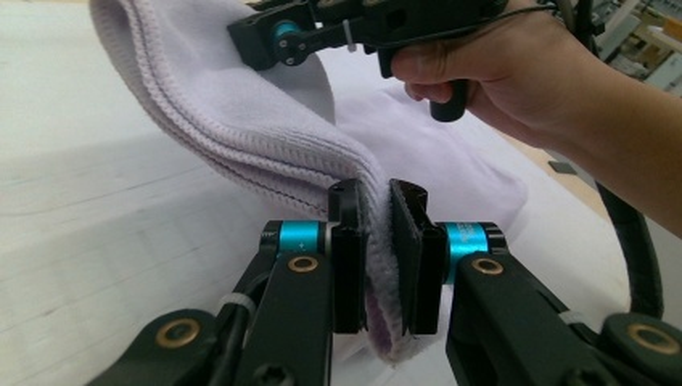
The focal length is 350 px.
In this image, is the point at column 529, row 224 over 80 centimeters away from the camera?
no

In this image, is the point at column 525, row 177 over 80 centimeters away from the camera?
no

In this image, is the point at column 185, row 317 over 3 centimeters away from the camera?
yes

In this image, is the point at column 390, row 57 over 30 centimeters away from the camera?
no

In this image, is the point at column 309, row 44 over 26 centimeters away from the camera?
no

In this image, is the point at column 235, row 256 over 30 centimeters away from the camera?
no

